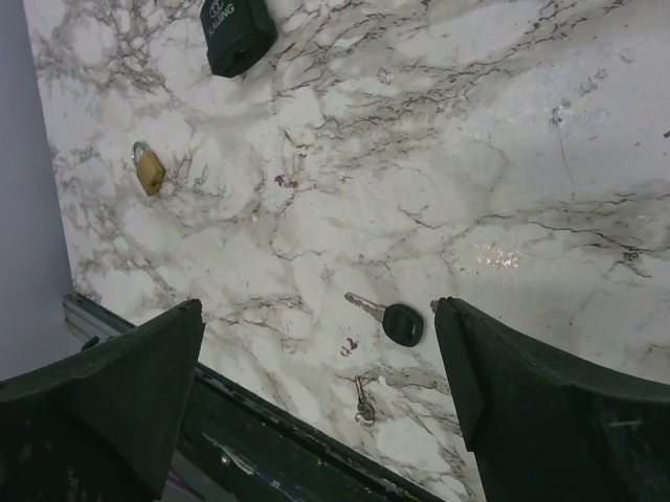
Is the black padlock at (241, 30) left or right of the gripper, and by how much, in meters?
Maybe 0.06 m left.
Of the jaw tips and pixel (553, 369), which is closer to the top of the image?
The jaw tips are nearer the top of the image than pixel (553, 369).
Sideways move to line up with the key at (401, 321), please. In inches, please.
Should be 2 in right.
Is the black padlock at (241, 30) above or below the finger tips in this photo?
In the photo, the black padlock at (241, 30) is above the finger tips.
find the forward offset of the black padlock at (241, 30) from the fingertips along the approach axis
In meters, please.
About 0.21 m along the axis.
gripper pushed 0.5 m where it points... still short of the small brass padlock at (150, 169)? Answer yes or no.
No.
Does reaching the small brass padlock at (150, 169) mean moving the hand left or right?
Left, that's it.
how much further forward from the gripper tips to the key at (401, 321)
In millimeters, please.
Estimated 57 mm.
